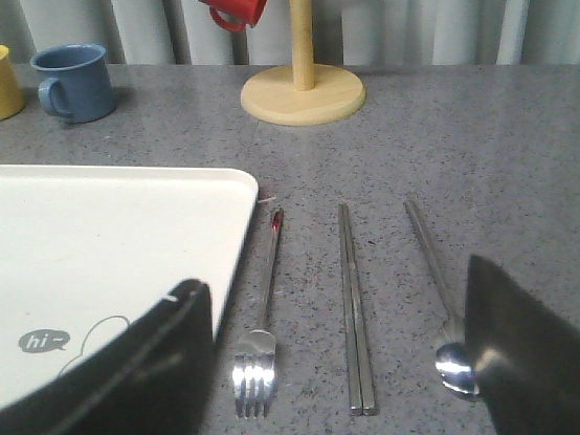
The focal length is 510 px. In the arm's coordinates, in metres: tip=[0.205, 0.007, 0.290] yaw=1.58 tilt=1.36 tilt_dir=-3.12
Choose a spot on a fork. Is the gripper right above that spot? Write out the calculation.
Fork: pixel (257, 346)
Going straight down, the gripper lands: below the image
Offset right in the image ≈ -0.062 m
Offset up in the image ≈ 0.127 m
Image right, in the arm's axes = (cos(yaw), sin(yaw)) = (cos(1.58), sin(1.58)) = (-0.009, 1.000)
Image up, in the arm's axes = (-sin(yaw), cos(yaw)) = (-1.000, -0.009)
Move = offset right × image right + offset up × image up = -0.062 × (-0.009, 1.000) + 0.127 × (-1.000, -0.009) = (-0.126, -0.063) m
Goal = tip + move = (0.205, 0.007) + (-0.126, -0.063) = (0.079, -0.056) m
Length of the move = √((-0.126)² + (-0.063)²) = 0.141 m
Lined up (within 0.02 m)? 0.141 ≥ 0.02, so no
